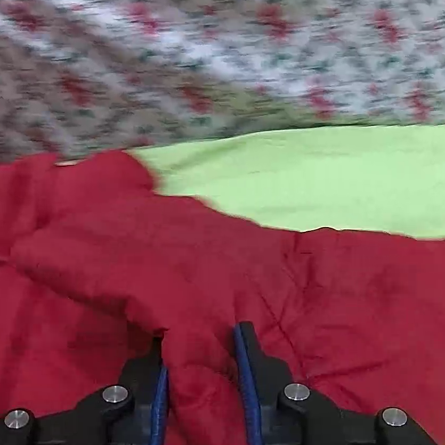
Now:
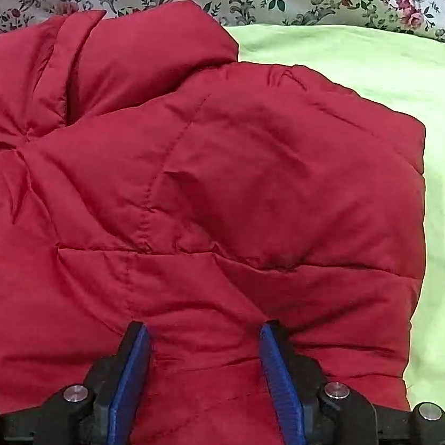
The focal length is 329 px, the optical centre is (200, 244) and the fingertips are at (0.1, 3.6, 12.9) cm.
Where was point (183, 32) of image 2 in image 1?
[114, 178]
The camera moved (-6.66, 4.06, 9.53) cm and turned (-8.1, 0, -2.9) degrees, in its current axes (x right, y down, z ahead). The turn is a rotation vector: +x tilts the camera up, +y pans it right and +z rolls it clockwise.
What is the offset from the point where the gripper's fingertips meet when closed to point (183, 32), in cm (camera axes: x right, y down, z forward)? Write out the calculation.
Match in image 1: (114, 178)
Lens distortion: too large to triangulate
Depth: about 19.2 cm
Right of the camera: about -1.2 cm
Down from the camera: about -14.6 cm
Offset = (right, down, depth) - fingertips = (-1.2, -14.6, 19.2) - (0.1, 3.6, 12.9) = (-1.3, -18.2, 6.3) cm
If I closed now, would that point be between the fingertips? no
